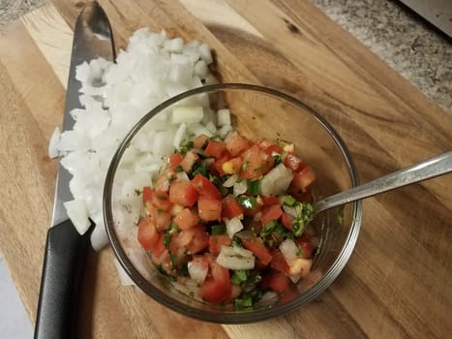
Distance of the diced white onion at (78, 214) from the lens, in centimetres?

Roughly 44.8 cm

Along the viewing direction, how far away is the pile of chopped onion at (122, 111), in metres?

Roughly 0.480 m

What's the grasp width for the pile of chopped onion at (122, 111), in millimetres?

Roughly 83 mm

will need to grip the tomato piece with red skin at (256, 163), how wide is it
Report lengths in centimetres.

Roughly 1.8 cm

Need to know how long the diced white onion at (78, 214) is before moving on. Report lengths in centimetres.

Roughly 2.1 cm

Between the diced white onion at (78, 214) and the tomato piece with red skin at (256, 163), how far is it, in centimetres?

Roughly 11.6 cm

